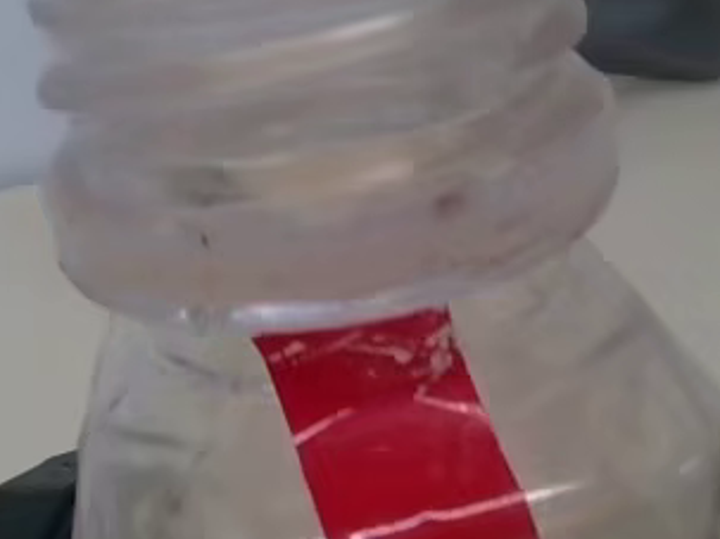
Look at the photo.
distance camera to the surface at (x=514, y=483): 6.8 cm
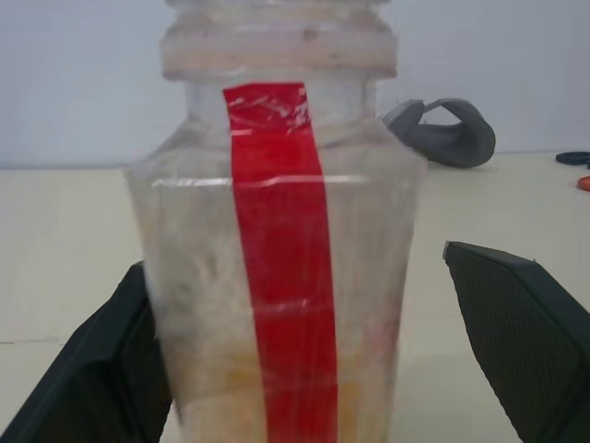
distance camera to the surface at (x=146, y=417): 6.6 cm
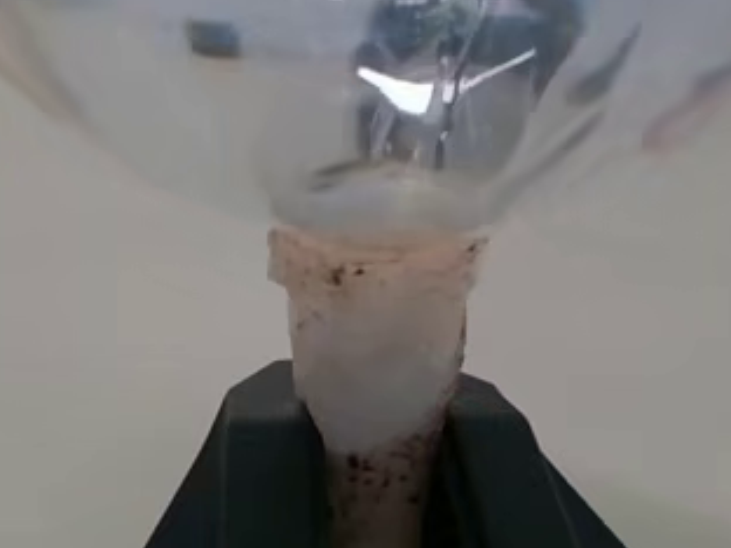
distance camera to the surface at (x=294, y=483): 6.7 cm
